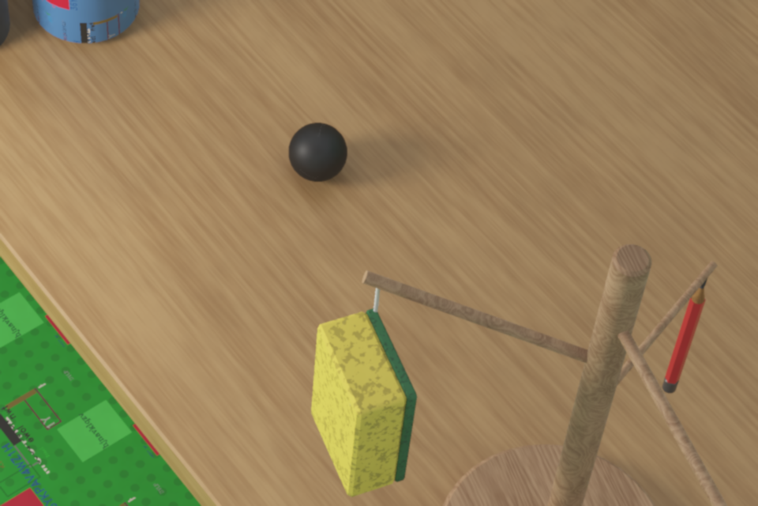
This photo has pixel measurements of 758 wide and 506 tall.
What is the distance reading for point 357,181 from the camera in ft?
5.168

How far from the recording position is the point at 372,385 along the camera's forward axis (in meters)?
1.183

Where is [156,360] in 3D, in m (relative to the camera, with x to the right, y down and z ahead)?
(-0.152, 0.074, 1.476)

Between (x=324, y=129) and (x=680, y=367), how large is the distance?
1.070ft

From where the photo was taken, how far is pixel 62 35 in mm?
1624

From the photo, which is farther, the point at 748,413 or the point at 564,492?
the point at 748,413

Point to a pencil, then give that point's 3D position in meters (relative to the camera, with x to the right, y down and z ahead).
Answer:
[684,341], at (0.192, 0.055, 1.360)

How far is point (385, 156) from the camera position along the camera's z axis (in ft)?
5.218

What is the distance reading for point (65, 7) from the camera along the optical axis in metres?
1.596

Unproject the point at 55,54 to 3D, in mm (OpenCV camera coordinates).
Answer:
(-243, -149, 1627)

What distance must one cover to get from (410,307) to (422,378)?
2.31 inches

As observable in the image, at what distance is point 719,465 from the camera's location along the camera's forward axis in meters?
1.456

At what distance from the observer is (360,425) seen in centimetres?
118.2

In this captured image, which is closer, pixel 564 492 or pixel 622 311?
pixel 622 311

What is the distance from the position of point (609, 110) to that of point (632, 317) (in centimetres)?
48.7

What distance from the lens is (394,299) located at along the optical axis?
4.979 ft

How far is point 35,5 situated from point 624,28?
1.484 ft

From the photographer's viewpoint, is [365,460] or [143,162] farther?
[143,162]
